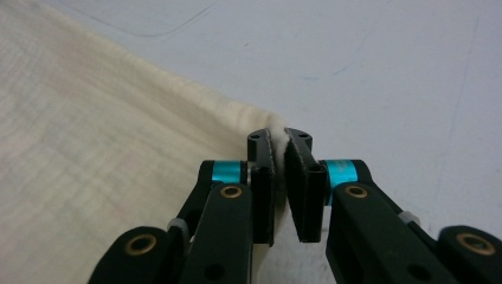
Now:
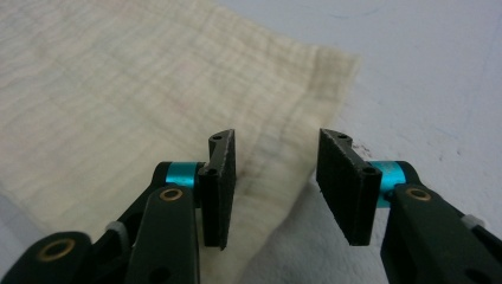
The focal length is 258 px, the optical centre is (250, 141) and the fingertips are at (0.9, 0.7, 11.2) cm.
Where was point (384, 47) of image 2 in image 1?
[352, 110]
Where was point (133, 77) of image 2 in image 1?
[75, 177]
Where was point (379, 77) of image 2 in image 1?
[347, 145]
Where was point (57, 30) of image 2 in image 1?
[8, 121]
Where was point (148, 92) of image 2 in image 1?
[88, 195]
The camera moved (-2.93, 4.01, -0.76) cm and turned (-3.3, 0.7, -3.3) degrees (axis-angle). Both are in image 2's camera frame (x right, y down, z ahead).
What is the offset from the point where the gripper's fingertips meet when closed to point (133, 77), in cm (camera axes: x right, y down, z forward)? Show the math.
In image 1: (75, 177)
Lens distortion: small
Without the rotation = (75, 177) rotated by (3.3, -0.7, 3.3) degrees = (70, 152)
Shift in y = 152 − 77 = 75 px
Pixels from centre = 152 − 141 = 11 px
Depth = (focal length × move down − pixels from centre × move ahead) ÷ shift = (258 × 4.01 − 11 × (-0.76)) ÷ 75 = (1034.58 − (-8.36)) ÷ 75 = 1042.94 ÷ 75 = 13.9 cm
Right of the camera = (x − centre x) × depth ÷ focal length = (133 − 250) × 13.9 ÷ 258 = -6.3 cm
Down from the camera = (y − centre y) × depth ÷ focal length = (77 − 141) × 13.9 ÷ 258 = -3.4 cm
Offset = (right, down, depth) − fingertips = (-6.3, -3.4, 13.9) − (0.9, 0.7, 11.2) = (-7.2, -4.1, 2.7) cm
Between the fingers? no
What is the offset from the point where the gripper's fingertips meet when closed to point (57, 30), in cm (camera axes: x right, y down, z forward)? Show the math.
In image 1: (8, 121)
Lens distortion: small
Without the rotation = (8, 121) rotated by (3.3, -0.7, 3.3) degrees = (2, 91)
Shift in y = 91 − 30 = 61 px
Pixels from centre = 91 − 141 = -50 px
Depth = (focal length × move down − pixels from centre × move ahead) ÷ shift = (258 × 4.01 − (-50) × (-0.76)) ÷ 61 = (1034.58 − 38) ÷ 61 = 996.58 ÷ 61 = 16.3 cm
Right of the camera = (x − centre x) × depth ÷ focal length = (57 − 250) × 16.3 ÷ 258 = -12.2 cm
Down from the camera = (y − centre y) × depth ÷ focal length = (30 − 141) × 16.3 ÷ 258 = -7.0 cm
Offset = (right, down, depth) − fingertips = (-12.2, -7.0, 16.3) − (0.9, 0.7, 11.2) = (-13.1, -7.7, 5.1) cm
Between the fingers? no
